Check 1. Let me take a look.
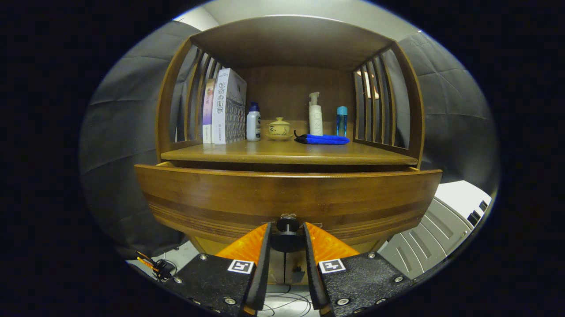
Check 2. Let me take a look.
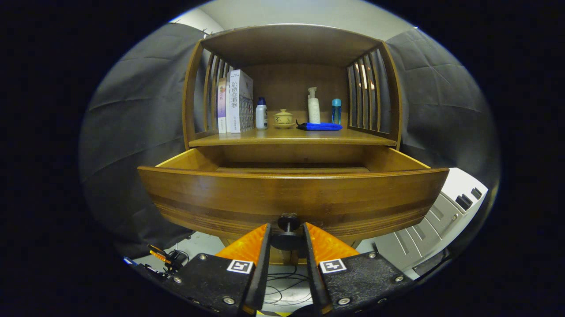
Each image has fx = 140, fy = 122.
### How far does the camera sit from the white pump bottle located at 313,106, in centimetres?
50.5 centimetres

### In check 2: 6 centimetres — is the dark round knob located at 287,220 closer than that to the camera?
no

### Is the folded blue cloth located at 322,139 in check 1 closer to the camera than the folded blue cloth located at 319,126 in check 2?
yes

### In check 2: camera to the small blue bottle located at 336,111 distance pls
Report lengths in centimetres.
50.2 centimetres

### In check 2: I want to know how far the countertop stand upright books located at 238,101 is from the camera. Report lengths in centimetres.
38.4 centimetres

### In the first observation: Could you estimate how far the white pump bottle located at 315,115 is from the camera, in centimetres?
44.0 centimetres

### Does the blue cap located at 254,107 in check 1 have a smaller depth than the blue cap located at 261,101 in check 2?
yes

